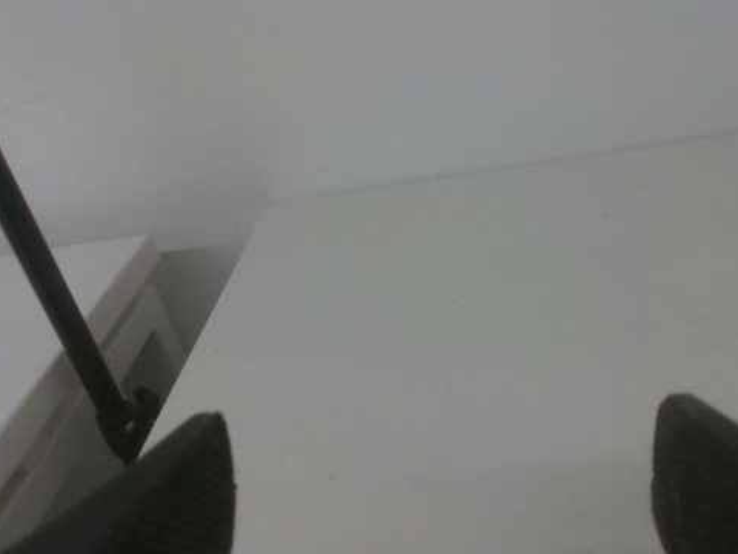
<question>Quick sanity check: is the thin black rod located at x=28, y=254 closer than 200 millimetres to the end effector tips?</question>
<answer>No</answer>
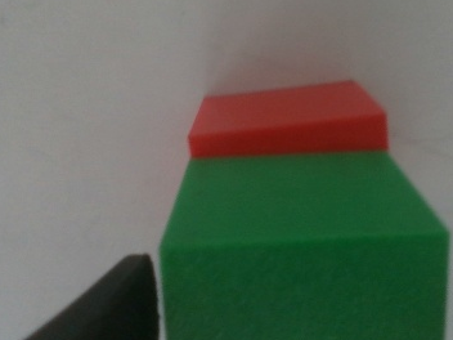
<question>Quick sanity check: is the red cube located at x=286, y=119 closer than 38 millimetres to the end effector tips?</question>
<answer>No</answer>
